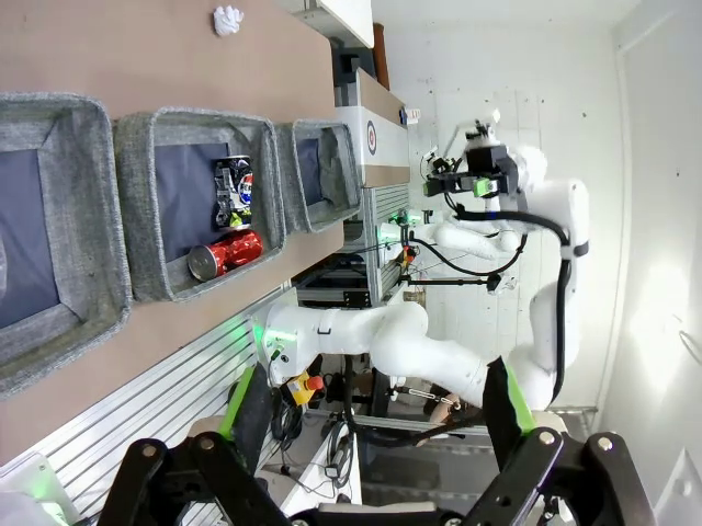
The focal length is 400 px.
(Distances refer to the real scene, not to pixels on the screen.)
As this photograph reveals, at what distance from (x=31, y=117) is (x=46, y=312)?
192 millimetres

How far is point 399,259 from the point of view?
2434 mm

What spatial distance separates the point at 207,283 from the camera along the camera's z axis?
48.3 cm

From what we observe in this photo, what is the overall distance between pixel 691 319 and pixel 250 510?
8.939ft

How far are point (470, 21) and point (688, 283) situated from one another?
8.690 feet

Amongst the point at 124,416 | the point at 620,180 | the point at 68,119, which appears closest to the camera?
the point at 68,119

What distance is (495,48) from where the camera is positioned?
2.869 m

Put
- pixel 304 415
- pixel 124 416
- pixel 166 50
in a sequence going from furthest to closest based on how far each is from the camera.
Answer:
1. pixel 304 415
2. pixel 124 416
3. pixel 166 50

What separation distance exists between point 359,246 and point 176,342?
1584 mm

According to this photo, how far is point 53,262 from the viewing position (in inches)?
12.60

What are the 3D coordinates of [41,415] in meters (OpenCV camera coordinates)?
(-0.322, 0.151, 0.298)

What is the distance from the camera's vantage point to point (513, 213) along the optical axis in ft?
2.323

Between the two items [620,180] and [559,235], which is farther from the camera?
[620,180]

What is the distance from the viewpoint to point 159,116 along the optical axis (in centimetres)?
38.4

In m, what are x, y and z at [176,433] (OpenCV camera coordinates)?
(-0.345, 0.319, 0.674)

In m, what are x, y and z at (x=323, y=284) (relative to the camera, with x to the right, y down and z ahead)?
(-0.191, 0.094, 2.480)

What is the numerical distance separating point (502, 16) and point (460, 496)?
13.542 ft

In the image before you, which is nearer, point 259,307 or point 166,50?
point 166,50

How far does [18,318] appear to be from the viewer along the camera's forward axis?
28.2cm

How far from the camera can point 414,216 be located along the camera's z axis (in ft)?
8.185

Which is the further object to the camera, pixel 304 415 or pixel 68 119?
pixel 304 415

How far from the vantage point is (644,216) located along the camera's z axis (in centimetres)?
251.2

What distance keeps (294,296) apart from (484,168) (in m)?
0.694
